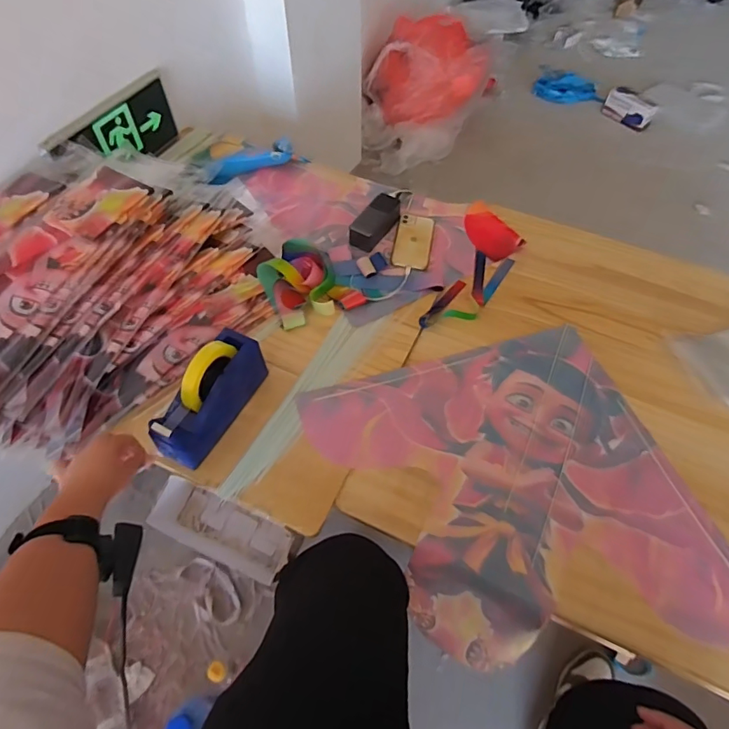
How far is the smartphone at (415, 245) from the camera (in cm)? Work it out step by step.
Opposite edges: (418, 215), (407, 269)
Real size across the view: about 11.6 cm
Size in pixels = sqrt((418 - 407)^2 + (269 - 215)^2) = 55 px
Focal length: about 480 px
Depth = focal length * real size / size in pixels = 480 * 11.6 / 55 = 101.2 cm
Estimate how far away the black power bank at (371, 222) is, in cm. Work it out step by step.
Opposite edges: (397, 196), (351, 246)
Real size across the view: about 14.7 cm
Size in pixels = sqrt((397 - 351)^2 + (246 - 196)^2) = 68 px
Depth = focal length * real size / size in pixels = 480 * 14.7 / 68 = 103.8 cm
